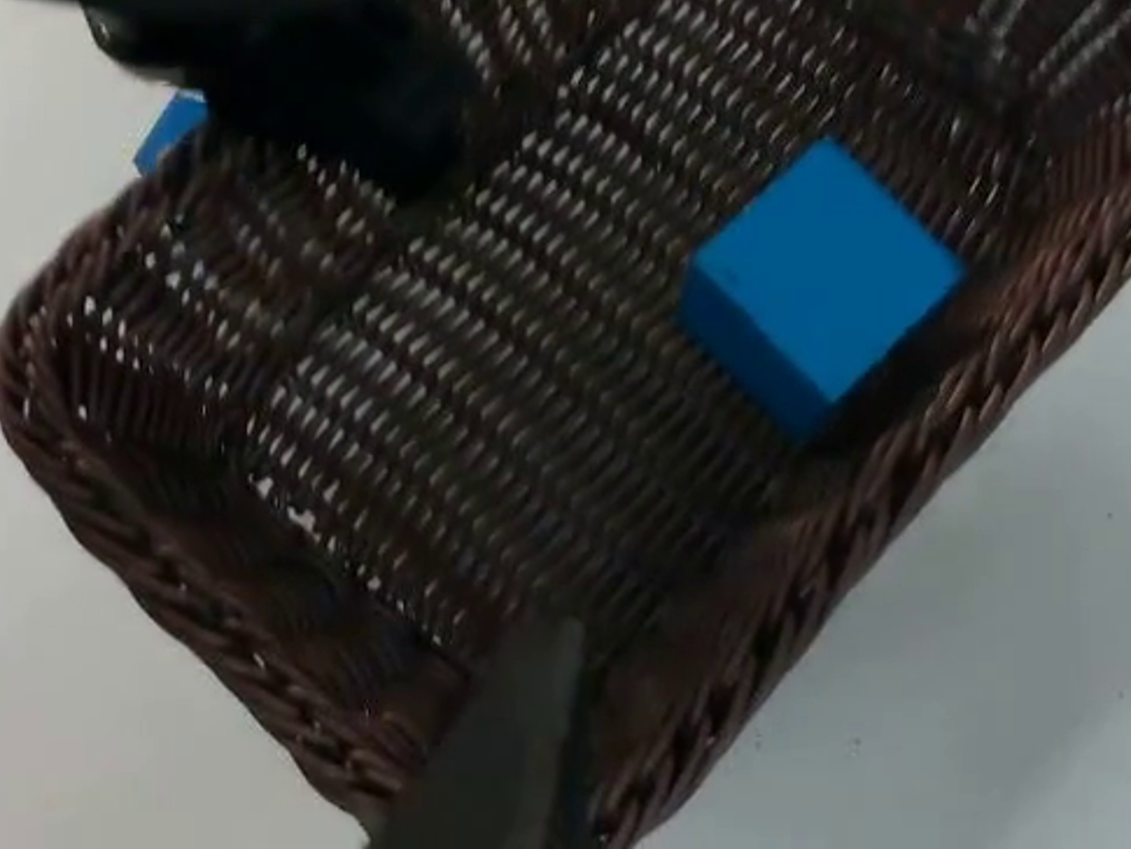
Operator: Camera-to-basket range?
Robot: ~42.6 cm
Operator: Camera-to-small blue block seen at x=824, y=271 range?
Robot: ~38.2 cm
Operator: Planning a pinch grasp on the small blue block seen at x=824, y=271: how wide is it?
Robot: ~7.2 cm
